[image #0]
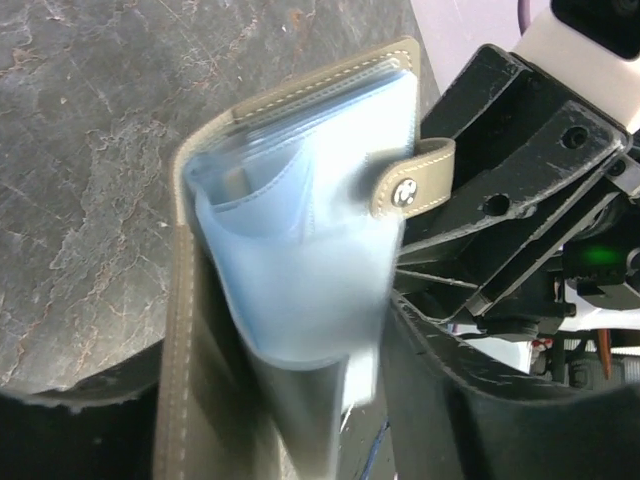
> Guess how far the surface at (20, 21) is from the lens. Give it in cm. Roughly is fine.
18
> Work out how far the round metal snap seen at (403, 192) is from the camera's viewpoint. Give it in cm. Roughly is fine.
10
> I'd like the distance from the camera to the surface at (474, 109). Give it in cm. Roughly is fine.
16
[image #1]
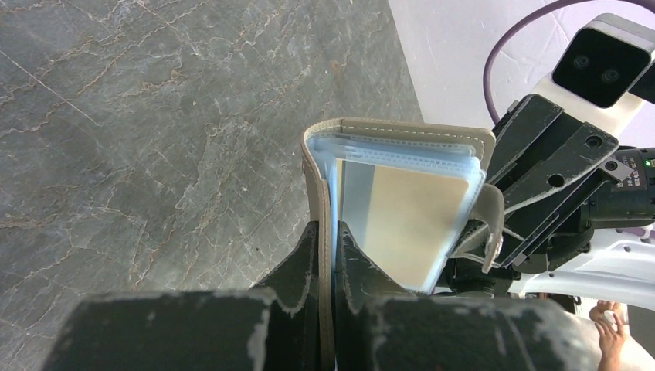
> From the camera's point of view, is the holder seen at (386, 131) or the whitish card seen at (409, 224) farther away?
whitish card
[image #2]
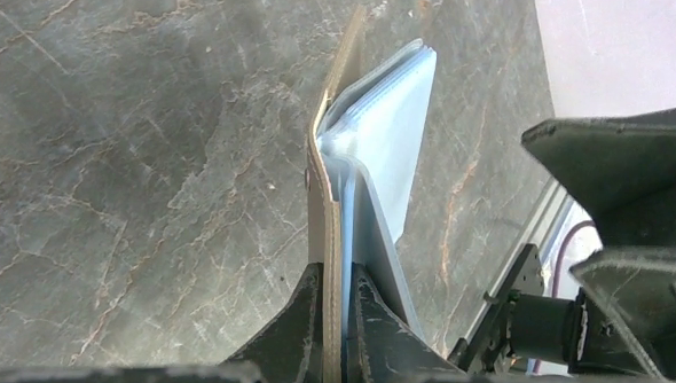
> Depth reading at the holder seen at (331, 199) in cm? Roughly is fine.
12
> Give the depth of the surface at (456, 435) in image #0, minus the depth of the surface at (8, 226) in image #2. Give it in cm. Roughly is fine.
-11
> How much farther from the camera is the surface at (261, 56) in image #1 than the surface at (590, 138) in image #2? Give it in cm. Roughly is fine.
11
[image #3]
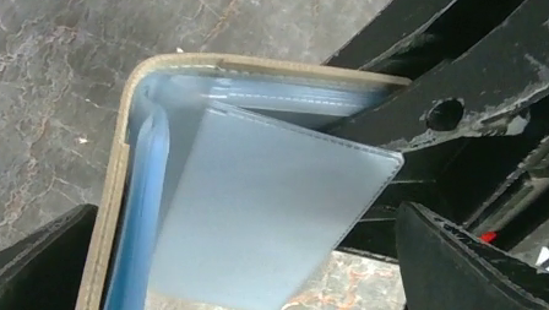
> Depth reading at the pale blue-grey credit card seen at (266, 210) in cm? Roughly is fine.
15
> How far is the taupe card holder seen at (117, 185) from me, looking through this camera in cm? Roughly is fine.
10
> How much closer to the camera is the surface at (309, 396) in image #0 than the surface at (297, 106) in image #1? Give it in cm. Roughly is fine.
23
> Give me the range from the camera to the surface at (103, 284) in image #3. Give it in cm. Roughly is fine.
10
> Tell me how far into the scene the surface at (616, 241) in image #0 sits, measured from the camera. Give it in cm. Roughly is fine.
25
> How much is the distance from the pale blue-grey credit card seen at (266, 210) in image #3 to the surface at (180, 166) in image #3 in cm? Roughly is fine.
3
